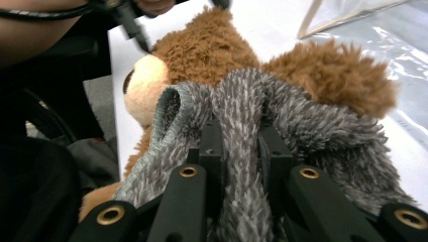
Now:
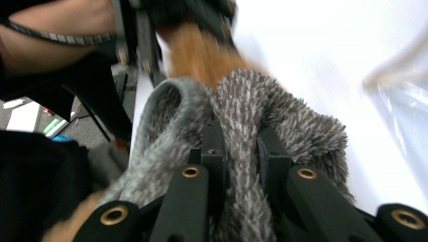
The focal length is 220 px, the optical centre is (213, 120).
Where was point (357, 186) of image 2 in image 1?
hidden
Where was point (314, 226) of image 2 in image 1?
on the gripper
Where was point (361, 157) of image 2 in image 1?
hidden
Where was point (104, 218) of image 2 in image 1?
on the gripper
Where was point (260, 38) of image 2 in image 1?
hidden
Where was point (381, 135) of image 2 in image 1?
hidden
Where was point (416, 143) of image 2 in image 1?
hidden
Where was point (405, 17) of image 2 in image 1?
out of view
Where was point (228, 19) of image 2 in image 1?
moved
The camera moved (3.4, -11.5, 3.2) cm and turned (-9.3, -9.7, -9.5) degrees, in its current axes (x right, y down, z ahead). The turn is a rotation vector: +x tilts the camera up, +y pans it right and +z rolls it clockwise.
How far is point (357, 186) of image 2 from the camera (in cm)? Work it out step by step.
Same point in image 1: hidden, so can't triangulate
Estimated depth ≈ 20.3 cm
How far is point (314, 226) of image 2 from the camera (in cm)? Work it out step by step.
Same point in image 1: it moves with the camera, so can't triangulate
Estimated depth ≈ 5.2 cm
